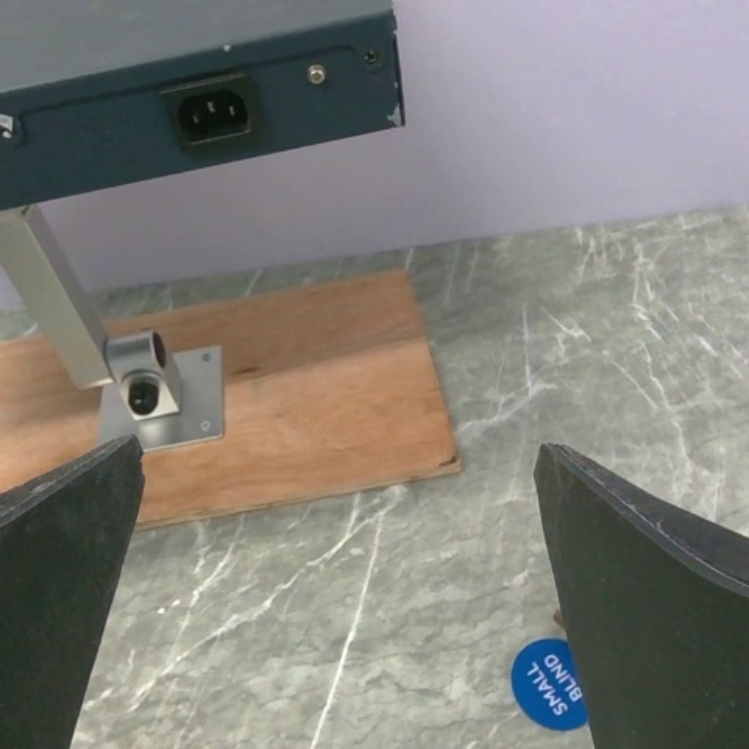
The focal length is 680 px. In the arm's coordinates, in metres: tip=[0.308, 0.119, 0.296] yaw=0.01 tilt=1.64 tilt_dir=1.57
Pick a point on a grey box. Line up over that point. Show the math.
Grey box: at (2, 77)
Spot straight below the gripper: below the image
Error right in the image ≈ -0.119 m
Error up in the image ≈ 0.150 m
Image right, in the arm's axes = (cos(yaw), sin(yaw)) = (cos(0.01), sin(0.01)) = (1.000, 0.010)
Image up, in the arm's axes = (-sin(yaw), cos(yaw)) = (-0.010, 1.000)
Move = error right * image right + error up * image up = -0.119 * (1.000, 0.010) + 0.150 * (-0.010, 1.000) = (-0.120, 0.149) m
New position = tip + move = (0.308, 0.119) + (-0.120, 0.149) = (0.188, 0.268) m
Length of the move = sqrt((-0.120)^2 + 0.149^2) = 0.191 m
Lined up before moving (within 0.02 m)? 0.191 >= 0.02, so no
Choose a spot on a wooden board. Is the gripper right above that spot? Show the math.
Wooden board: at (314, 389)
Spot straight below the gripper: below the image
Error right in the image ≈ -0.075 m
Error up in the image ≈ 0.273 m
Image right, in the arm's axes = (cos(yaw), sin(yaw)) = (cos(0.01), sin(0.01)) = (1.000, 0.010)
Image up, in the arm's axes = (-sin(yaw), cos(yaw)) = (-0.010, 1.000)
Move = error right * image right + error up * image up = -0.075 * (1.000, 0.010) + 0.273 * (-0.010, 1.000) = (-0.078, 0.272) m
New position = tip + move = (0.308, 0.119) + (-0.078, 0.272) = (0.230, 0.391) m
Length of the move = sqrt((-0.078)^2 + 0.272^2) = 0.283 m
Lined up (within 0.02 m)? 0.283 >= 0.02, so no
